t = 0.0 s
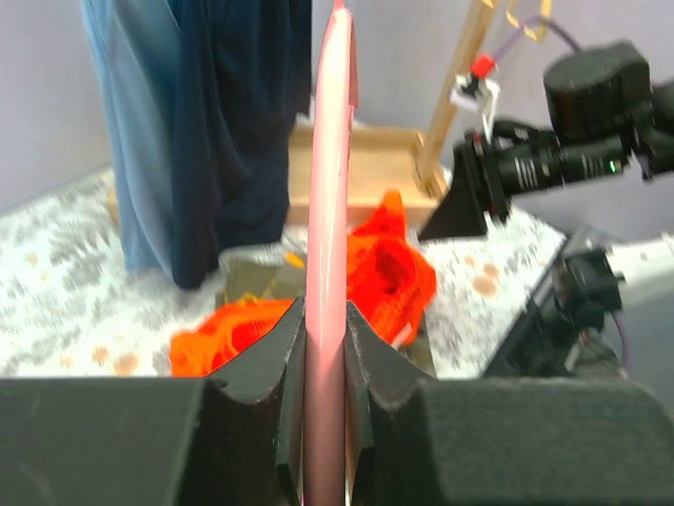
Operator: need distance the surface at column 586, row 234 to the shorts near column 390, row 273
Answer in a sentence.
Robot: The direct distance between the surface at column 586, row 234 and the shorts near column 390, row 273 works out to 49.0 cm.
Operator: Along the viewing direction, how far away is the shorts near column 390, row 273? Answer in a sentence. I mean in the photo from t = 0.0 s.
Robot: The shorts near column 390, row 273 lie at roughly 52.4 cm from the camera.
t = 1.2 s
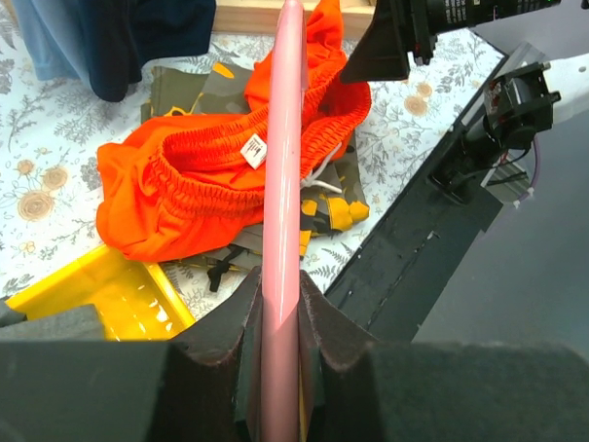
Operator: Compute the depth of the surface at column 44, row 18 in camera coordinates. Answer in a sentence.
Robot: The camera is separated from the surface at column 44, row 18 by 39.8 cm.
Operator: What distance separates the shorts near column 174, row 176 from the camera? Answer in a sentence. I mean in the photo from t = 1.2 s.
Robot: By my estimate, the shorts near column 174, row 176 are 34.8 cm from the camera.
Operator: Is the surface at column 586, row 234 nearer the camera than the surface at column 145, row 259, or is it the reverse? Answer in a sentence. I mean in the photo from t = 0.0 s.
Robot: Of the surface at column 586, row 234 and the surface at column 145, row 259, nearest the camera position is the surface at column 145, row 259.
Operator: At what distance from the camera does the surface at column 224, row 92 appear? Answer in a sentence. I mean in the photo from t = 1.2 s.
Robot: From the lens, the surface at column 224, row 92 is about 51.6 cm away.
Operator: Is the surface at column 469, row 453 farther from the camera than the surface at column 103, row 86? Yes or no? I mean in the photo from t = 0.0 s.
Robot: no
